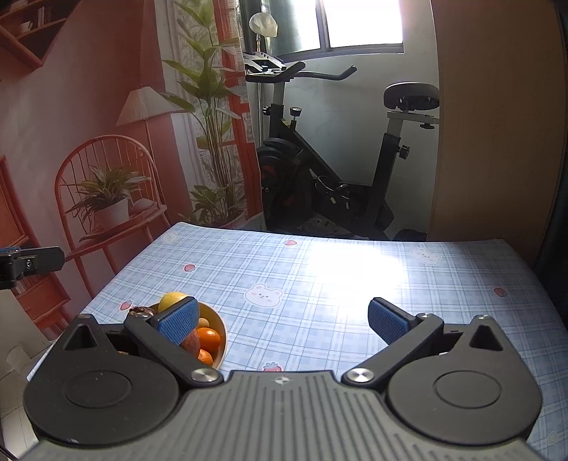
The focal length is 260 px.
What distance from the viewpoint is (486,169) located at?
1.431ft

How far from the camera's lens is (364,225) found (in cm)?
111.4

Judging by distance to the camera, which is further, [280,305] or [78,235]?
[78,235]

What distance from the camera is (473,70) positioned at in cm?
35.6

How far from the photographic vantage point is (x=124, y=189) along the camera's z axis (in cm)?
85.0

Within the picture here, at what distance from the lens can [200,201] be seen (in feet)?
3.638

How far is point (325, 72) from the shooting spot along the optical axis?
1.168 metres

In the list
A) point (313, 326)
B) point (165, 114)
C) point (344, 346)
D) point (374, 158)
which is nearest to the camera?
point (344, 346)

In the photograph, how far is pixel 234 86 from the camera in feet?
3.388

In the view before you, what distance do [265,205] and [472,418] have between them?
142.0cm

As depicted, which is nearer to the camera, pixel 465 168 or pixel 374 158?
pixel 465 168

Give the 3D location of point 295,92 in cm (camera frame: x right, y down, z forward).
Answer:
(9.1, -81.1, 135.0)

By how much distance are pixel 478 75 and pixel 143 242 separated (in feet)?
3.880

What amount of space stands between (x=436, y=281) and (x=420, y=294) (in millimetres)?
50

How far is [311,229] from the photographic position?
1.433m

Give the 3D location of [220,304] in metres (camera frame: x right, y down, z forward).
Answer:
(-0.100, 0.119, 0.440)

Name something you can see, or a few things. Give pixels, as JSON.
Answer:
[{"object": "exercise bike", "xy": [320, 170]}]

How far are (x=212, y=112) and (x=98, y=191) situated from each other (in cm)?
56.3
